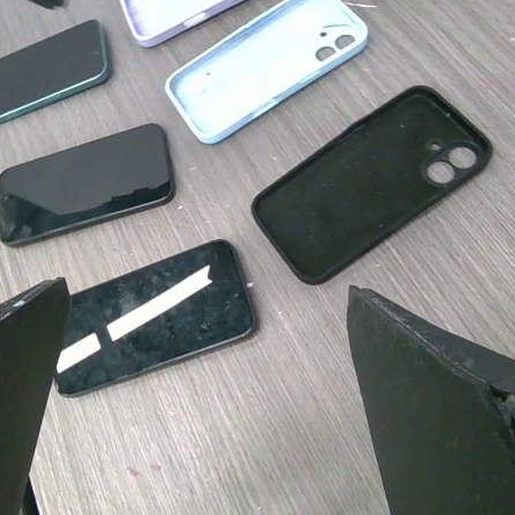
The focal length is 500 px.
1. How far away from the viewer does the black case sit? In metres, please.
0.337 meters
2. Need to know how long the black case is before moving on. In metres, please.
0.154 meters
